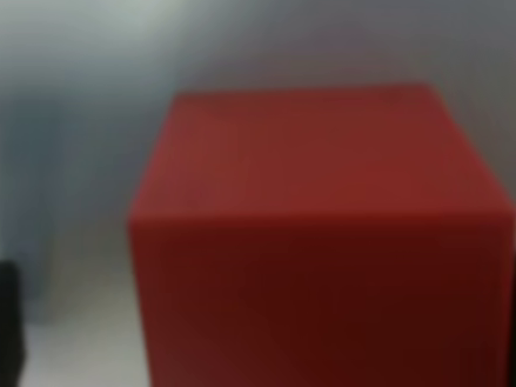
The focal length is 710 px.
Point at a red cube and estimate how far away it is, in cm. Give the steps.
Pixel: (322, 234)
Endpoints: (129, 236), (514, 236)
Size in pixels = 514 − 129 = 385 px
Real size ≈ 4.5 cm
Distance = focal length × real size ÷ size in pixels = 710 × 4.5 ÷ 385 = 8.3 cm
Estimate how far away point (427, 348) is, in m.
0.09
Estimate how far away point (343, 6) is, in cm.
11.1
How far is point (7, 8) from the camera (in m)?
0.12
